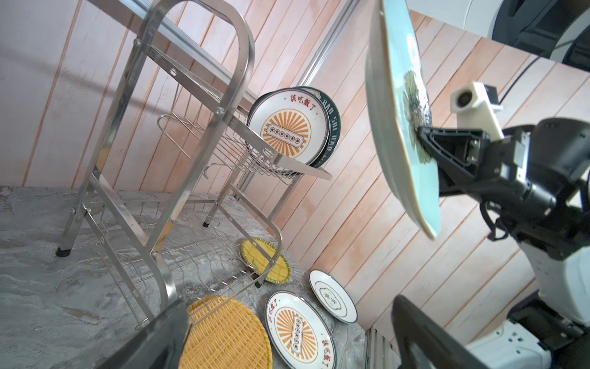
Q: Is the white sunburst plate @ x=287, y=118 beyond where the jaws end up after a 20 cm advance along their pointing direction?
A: Yep.
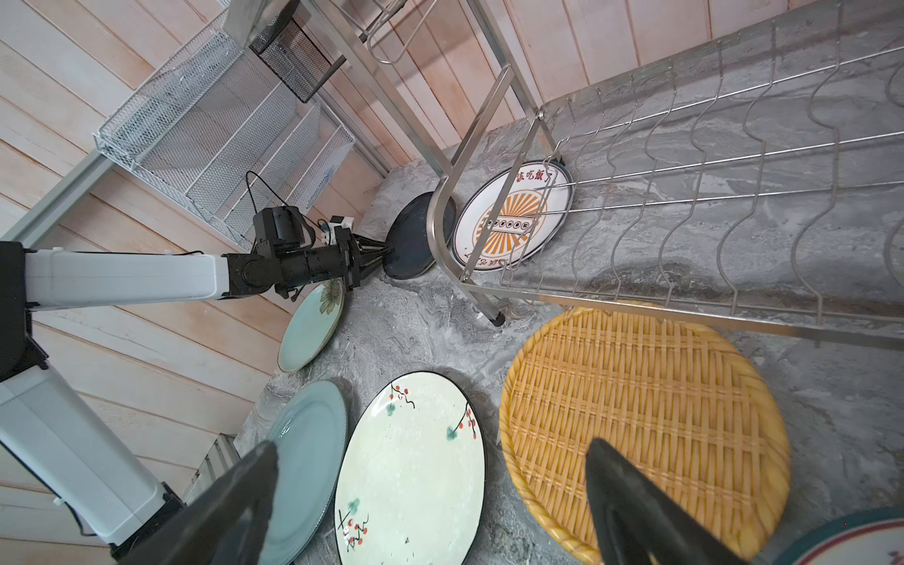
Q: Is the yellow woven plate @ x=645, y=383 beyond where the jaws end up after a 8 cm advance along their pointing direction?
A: Yep.
